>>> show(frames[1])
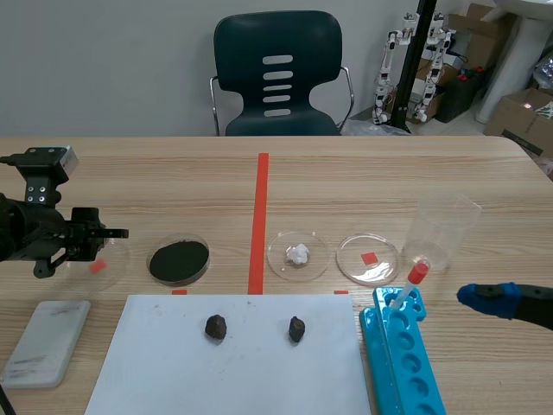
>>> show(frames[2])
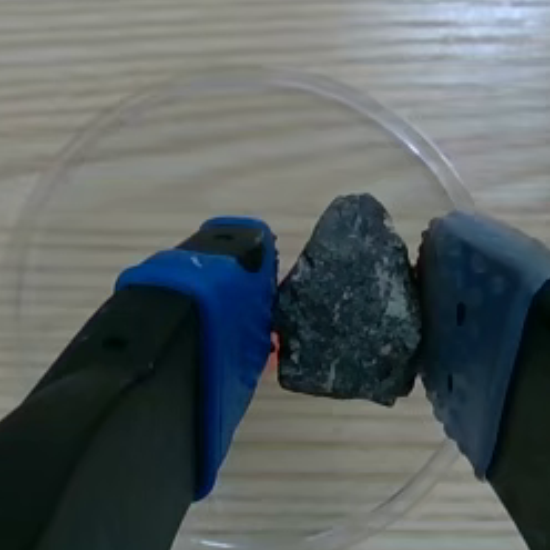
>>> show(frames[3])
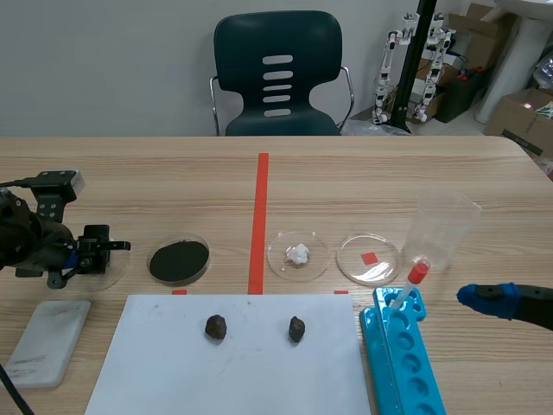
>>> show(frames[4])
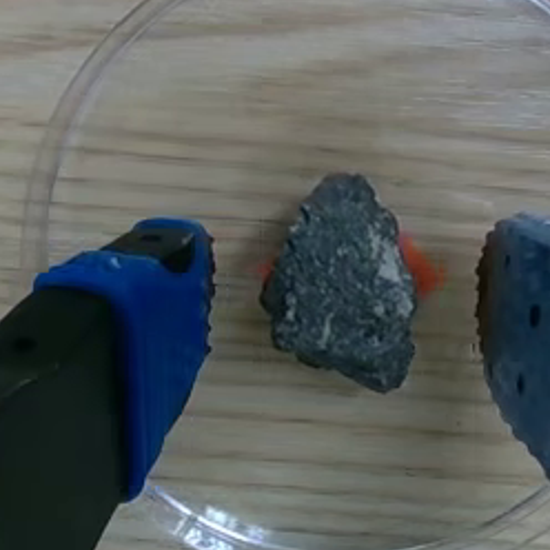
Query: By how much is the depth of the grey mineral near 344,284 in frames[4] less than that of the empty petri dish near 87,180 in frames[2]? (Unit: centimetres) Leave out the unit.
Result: 6.2
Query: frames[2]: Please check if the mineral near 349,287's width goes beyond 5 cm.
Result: no
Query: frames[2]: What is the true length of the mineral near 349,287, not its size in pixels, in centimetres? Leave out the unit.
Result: 3.3
